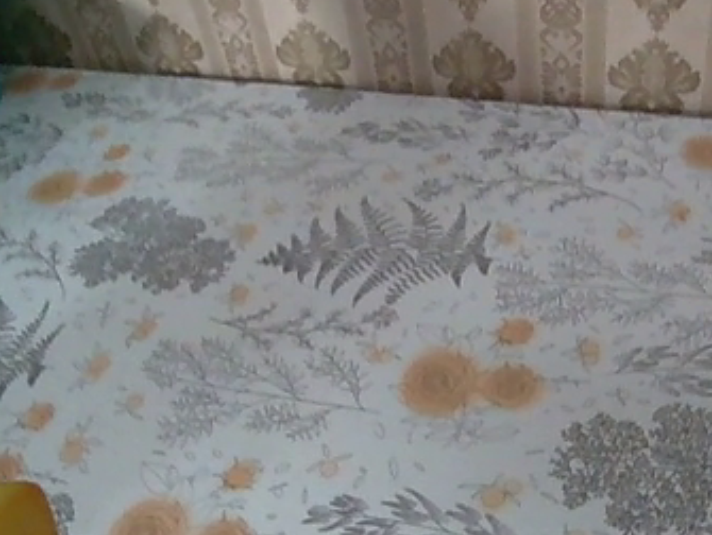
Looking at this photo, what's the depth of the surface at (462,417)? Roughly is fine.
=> 46 centimeters
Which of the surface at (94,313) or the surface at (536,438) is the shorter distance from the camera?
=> The surface at (536,438)
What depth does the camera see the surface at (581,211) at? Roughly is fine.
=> 55 centimeters
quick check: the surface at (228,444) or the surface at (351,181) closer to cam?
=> The surface at (228,444)
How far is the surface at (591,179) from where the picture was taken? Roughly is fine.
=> 57 centimeters
